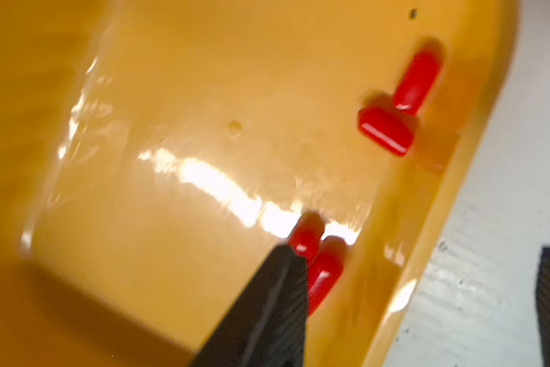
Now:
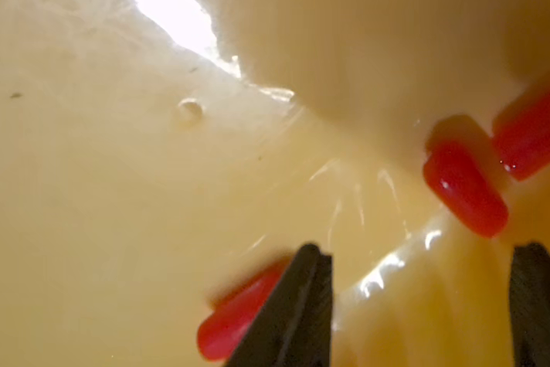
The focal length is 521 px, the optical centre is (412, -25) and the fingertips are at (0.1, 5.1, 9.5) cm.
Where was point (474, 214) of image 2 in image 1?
[395, 144]
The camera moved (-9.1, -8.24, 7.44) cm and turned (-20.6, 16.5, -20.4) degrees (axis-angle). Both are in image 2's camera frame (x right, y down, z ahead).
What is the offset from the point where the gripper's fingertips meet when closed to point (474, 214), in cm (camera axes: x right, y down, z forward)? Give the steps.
In image 1: (395, 144)
Lens distortion: small
Without the rotation = (395, 144) rotated by (20.6, -16.5, 20.4) degrees = (218, -86)
Disparity in y = -86 - 214 = -300 px
Pixels from centre = -86 - (-25) = -61 px
Depth = (focal length × move down - pixels from centre × move ahead) / disparity = (521 × (-8.24) - (-61) × 7.44) / (-300) = (-4293.04 - (-453.84)) / (-300) = -3839.2 / (-300) = 12.8 cm
Right of the camera ≈ 1.5 cm
Down from the camera ≈ 5.5 cm
Offset = (right, down, depth) - fingertips = (1.5, 5.5, 12.8) - (0.1, 5.1, 9.5) = (1.4, 0.4, 3.3) cm
Would the fingertips close on that exact spot? no
